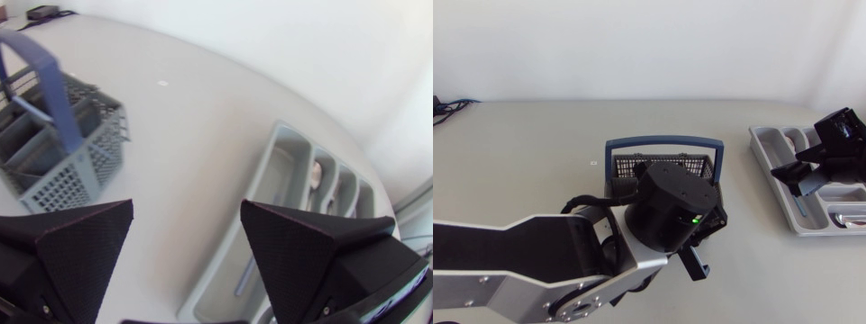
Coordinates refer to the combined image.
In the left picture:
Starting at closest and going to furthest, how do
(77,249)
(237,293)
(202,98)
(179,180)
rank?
(77,249), (237,293), (179,180), (202,98)

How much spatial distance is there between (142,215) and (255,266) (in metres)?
0.173

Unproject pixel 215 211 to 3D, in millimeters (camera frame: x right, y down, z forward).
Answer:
(-1, 73, 294)

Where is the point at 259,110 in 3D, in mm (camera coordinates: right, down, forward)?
(104, -122, 474)

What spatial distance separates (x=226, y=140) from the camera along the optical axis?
1.256 ft

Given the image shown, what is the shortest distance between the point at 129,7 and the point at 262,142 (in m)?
0.711

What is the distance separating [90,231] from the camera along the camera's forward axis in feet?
0.201

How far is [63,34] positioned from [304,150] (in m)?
0.857

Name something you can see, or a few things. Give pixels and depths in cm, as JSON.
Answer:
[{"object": "spoon", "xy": [316, 176], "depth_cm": 36.7}]

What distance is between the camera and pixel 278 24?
47.2 cm

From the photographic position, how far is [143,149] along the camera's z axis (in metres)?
0.319

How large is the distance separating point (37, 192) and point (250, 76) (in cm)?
58.8

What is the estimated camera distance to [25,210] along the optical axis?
19.2 cm

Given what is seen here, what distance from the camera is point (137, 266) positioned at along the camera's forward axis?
21.8cm

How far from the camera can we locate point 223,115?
0.423 m

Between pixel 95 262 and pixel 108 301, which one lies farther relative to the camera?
pixel 108 301

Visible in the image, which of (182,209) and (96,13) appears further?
(96,13)

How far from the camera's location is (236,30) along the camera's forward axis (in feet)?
1.749
